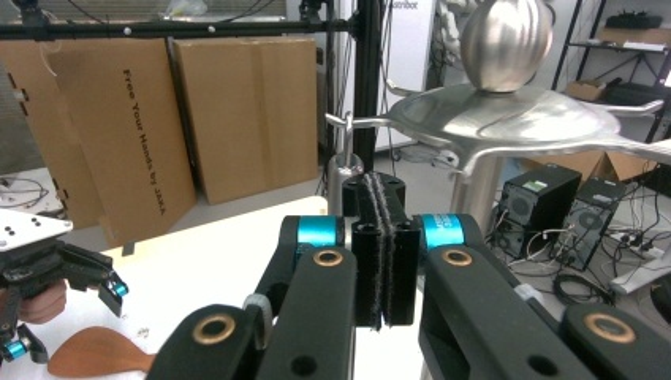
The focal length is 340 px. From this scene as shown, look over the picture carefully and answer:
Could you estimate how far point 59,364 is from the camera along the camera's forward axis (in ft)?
1.47

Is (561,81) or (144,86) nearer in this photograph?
(144,86)

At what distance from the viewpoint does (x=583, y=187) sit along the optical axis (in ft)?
5.20

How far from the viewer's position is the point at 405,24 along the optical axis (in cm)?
223.4

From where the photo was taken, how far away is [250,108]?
1.91 meters

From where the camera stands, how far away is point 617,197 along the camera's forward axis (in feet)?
4.93

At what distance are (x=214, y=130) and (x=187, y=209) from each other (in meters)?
0.49

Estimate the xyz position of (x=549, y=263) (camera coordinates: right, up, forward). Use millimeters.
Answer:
(1007, -349, 1602)

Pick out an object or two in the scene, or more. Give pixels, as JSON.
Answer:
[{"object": "hook", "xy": [348, 121]}]

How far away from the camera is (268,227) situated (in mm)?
737

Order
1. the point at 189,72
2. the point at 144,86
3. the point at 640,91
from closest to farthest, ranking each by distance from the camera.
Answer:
the point at 144,86
the point at 189,72
the point at 640,91

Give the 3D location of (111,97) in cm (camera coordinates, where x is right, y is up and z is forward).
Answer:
(-88.3, 36.3, 134.3)

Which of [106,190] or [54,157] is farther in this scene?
[54,157]

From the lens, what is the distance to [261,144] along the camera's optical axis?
2.04 meters

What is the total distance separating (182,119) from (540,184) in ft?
5.97

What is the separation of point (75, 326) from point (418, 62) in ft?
7.93

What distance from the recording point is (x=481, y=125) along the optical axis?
12.8cm

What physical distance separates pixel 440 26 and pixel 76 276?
9.253 feet
